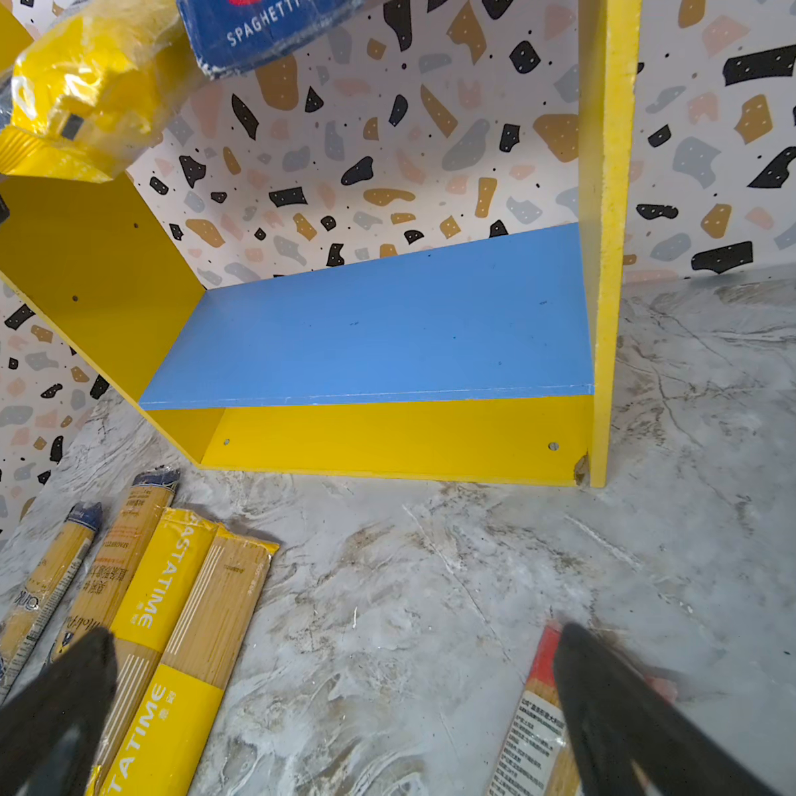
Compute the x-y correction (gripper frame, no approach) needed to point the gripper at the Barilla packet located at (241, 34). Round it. Go 3 cm left and 12 cm up.
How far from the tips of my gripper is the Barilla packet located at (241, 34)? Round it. My estimate: 18 cm.
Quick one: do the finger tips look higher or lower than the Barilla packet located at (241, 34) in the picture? In the picture, the finger tips appear lower than the Barilla packet located at (241, 34).
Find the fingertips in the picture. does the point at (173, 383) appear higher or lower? In the picture, the point at (173, 383) appears higher than the fingertips.
